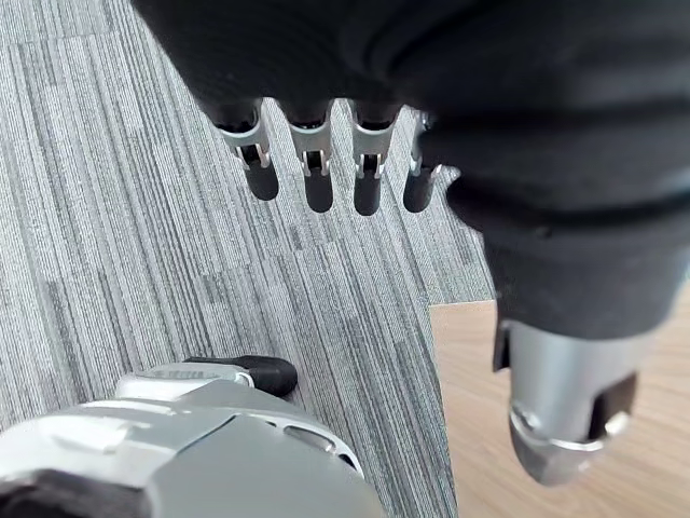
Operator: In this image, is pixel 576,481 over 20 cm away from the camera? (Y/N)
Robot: Y.
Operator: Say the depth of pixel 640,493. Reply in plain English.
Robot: Somewhere near 27.4 cm.
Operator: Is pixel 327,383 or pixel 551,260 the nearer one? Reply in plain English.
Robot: That's pixel 551,260.
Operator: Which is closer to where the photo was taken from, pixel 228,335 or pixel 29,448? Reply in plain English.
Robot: Pixel 29,448 is in front.
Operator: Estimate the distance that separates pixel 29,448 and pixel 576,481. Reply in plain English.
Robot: Approximately 43.9 cm.
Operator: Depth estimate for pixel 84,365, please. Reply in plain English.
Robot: 51.1 cm, roughly.
